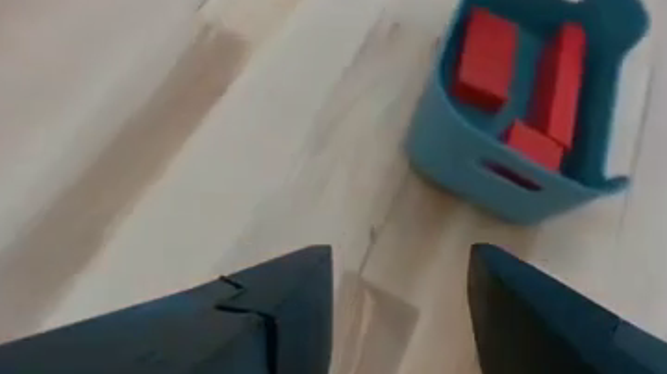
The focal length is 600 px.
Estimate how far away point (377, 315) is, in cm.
26.6
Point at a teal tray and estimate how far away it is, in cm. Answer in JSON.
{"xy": [462, 147], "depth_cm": 26.8}
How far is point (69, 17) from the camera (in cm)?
29.0
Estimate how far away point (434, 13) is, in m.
0.371
